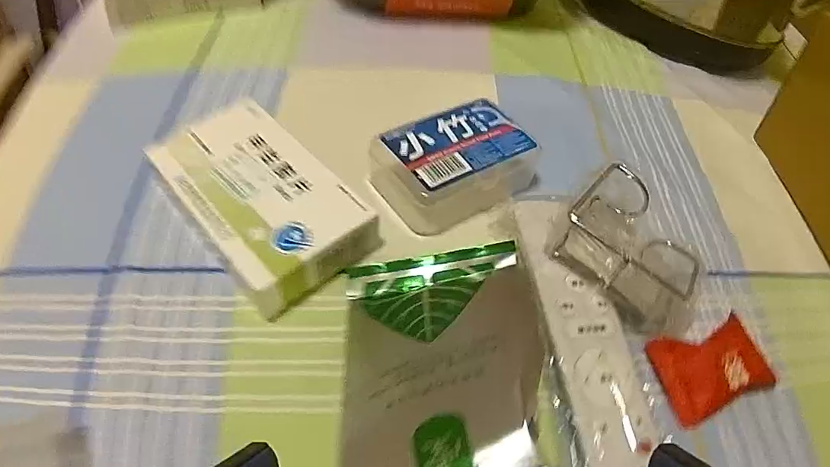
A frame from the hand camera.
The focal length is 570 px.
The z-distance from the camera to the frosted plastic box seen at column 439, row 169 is 28.1 centimetres.
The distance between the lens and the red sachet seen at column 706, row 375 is 25.9 centimetres.
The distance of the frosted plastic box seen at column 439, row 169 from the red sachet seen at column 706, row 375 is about 16.7 centimetres.
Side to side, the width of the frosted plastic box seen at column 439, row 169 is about 6.0 centimetres.
